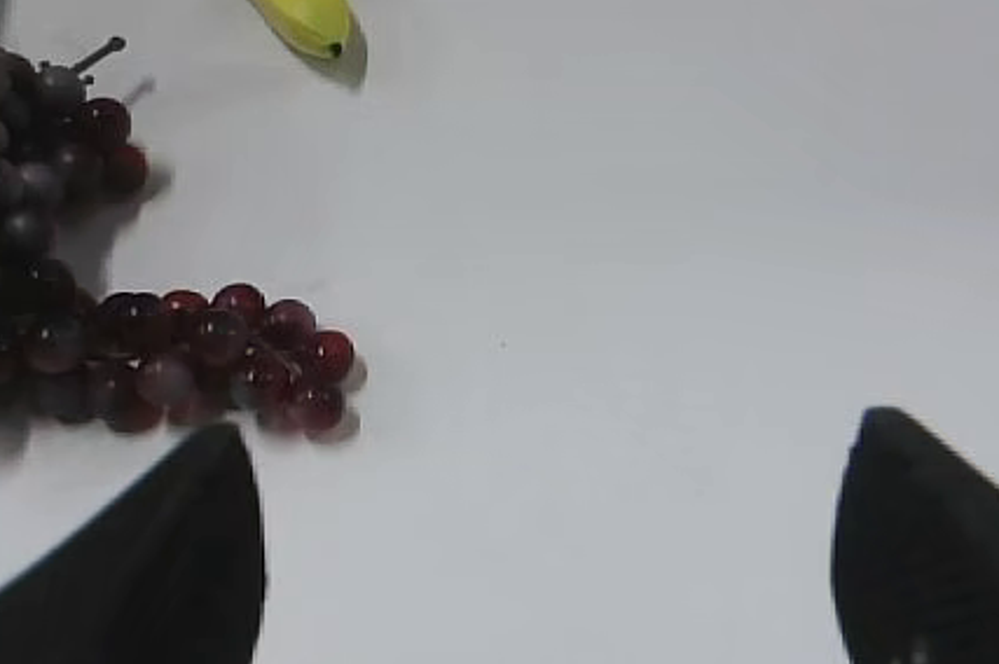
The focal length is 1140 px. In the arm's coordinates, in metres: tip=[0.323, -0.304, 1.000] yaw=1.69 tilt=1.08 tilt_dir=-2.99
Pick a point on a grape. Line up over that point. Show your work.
Grape: at (29, 256)
Spot straight below the gripper: below the image
Offset right in the image ~ -0.170 m
Offset up in the image ~ 0.173 m
Image right, in the arm's axes = (cos(yaw), sin(yaw)) = (cos(1.69), sin(1.69)) = (-0.119, 0.993)
Image up, in the arm's axes = (-sin(yaw), cos(yaw)) = (-0.993, -0.119)
Move = offset right * image right + offset up * image up = -0.170 * (-0.119, 0.993) + 0.173 * (-0.993, -0.119) = (-0.152, -0.189) m
New position = tip + move = (0.323, -0.304) + (-0.152, -0.189) = (0.171, -0.493) m
Length of the move = sqrt((-0.152)**2 + (-0.189)**2) = 0.243 m
Already lined up (within 0.02 m)? 0.243 >= 0.02, so no
